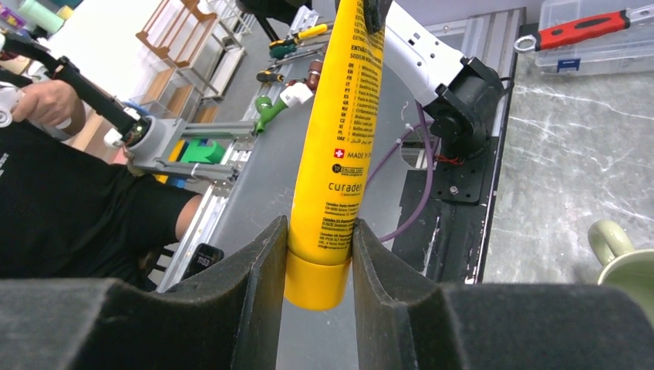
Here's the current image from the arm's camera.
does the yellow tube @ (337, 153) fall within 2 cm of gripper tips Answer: No
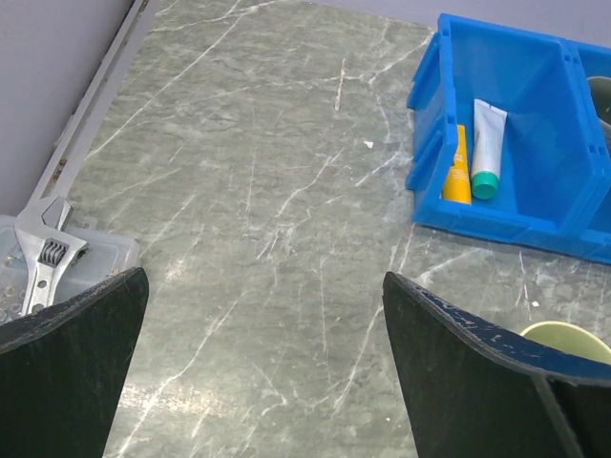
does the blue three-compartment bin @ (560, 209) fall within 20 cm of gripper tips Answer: No
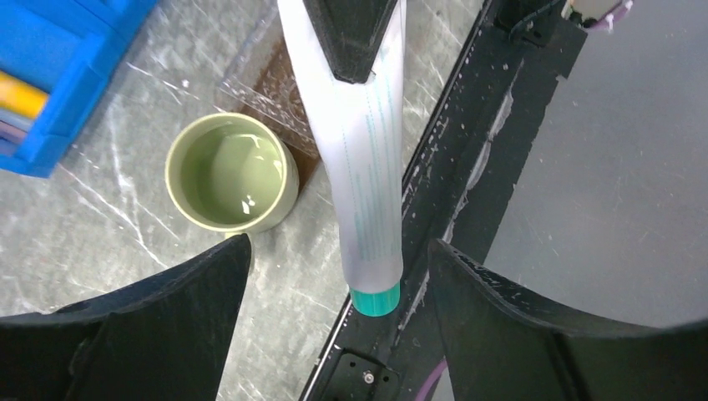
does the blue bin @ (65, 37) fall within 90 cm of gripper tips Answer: Yes
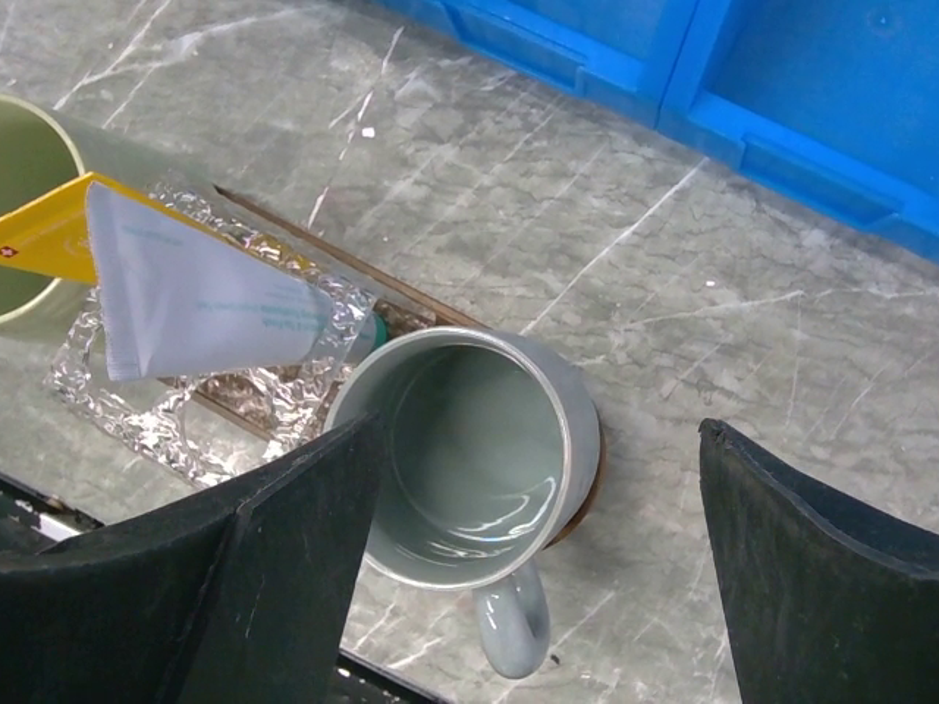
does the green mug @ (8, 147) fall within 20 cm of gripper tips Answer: No
